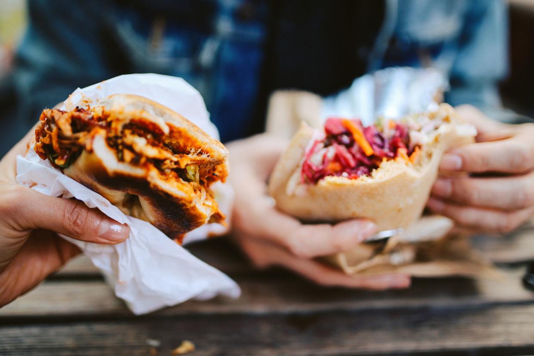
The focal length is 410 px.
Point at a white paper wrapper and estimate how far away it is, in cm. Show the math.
Location: (147, 245)
Endpoints: (106, 81), (168, 305)
Span in pixels = √((168 − 106)² + (305 − 81)²) = 232 px
True span ≈ 14.0 cm
Depth = focal length × true span ÷ span in pixels = 410 × 14.0 ÷ 232 = 24.7 cm
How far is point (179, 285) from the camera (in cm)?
25.6
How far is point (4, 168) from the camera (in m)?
0.226
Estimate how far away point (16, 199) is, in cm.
20.1
